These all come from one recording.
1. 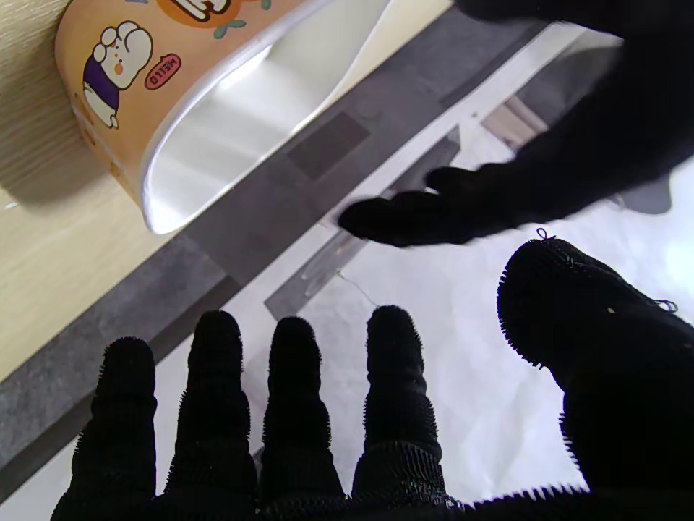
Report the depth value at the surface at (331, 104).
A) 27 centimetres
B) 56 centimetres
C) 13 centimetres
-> B
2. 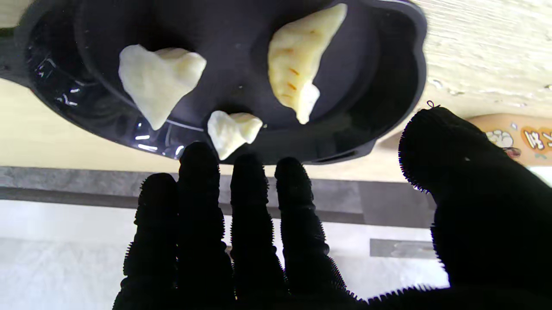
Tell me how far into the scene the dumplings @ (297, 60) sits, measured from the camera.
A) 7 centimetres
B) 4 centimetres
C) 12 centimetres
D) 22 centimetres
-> C
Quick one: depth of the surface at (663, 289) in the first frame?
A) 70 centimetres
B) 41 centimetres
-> A
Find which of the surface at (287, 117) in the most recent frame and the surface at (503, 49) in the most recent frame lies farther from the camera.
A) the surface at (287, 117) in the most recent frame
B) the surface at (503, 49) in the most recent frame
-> A
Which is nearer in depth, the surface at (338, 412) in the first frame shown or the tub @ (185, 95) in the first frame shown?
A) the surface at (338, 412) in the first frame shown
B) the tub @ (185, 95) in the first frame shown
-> B
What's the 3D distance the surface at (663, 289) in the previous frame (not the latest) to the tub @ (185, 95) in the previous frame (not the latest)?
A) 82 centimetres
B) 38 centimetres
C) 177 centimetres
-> A
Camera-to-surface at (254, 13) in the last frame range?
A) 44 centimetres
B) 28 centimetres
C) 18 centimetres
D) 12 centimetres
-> D
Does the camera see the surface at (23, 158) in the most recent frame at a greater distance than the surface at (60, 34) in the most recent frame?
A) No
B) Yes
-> B
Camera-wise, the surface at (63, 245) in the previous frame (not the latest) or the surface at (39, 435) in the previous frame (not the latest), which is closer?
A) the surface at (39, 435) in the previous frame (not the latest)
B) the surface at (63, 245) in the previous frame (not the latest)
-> B
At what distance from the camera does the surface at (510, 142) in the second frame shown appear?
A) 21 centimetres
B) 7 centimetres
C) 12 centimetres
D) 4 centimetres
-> A
